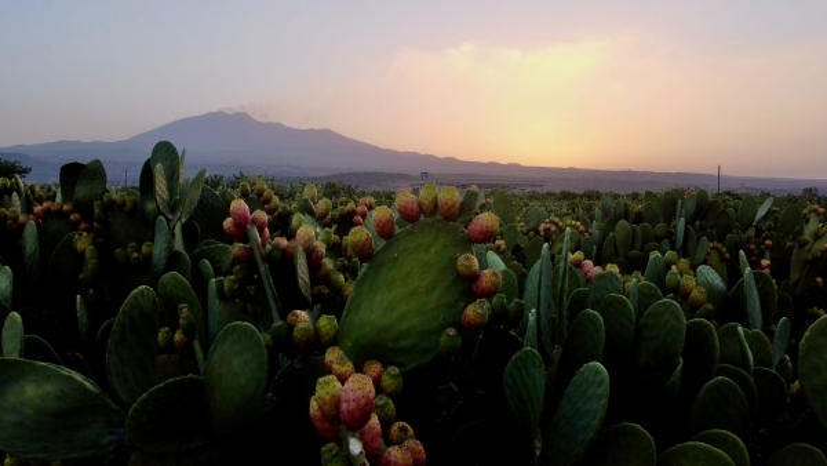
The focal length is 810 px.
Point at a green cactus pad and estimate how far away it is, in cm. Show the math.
Pixel: (407, 297)
Edge pixels: (360, 364), (458, 225)
Size in pixels = sqrt((458 - 360)^2 + (364 - 225)^2) = 170 px
Real size ≈ 31.6 cm
Depth = focal length * real size / size in pixels = 810 * 31.6 / 170 = 150.6 cm
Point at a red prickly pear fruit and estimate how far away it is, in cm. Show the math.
Pixel: (357, 401)
Edge pixels: (352, 429), (361, 374)
Size in pixels = sqrt((361 - 352)^2 + (429 - 374)^2) = 56 px
Real size ≈ 7.6 cm
Depth = focal length * real size / size in pixels = 810 * 7.6 / 56 = 109.9 cm
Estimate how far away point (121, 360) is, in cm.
149.6
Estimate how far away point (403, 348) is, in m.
1.47
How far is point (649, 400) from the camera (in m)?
1.61
